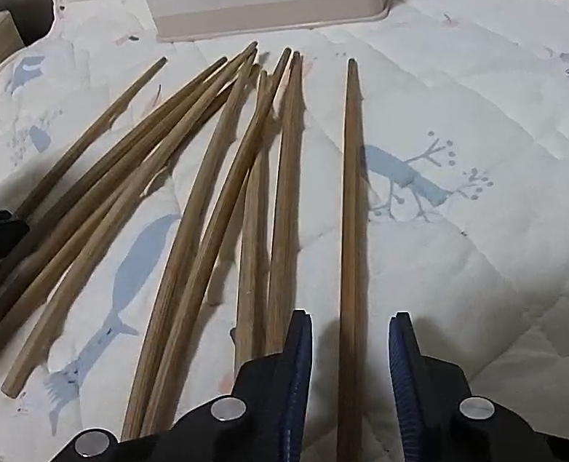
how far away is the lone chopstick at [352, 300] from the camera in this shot ~14.4 cm
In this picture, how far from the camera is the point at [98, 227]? ~19.7 cm
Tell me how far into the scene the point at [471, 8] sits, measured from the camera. ~27.1 cm
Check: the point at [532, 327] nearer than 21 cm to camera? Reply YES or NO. YES
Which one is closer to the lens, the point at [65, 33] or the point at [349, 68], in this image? the point at [349, 68]
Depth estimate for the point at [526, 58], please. ~21.7 cm
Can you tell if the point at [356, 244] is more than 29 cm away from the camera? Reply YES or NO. NO
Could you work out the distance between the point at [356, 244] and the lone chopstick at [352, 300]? ~2.3 cm
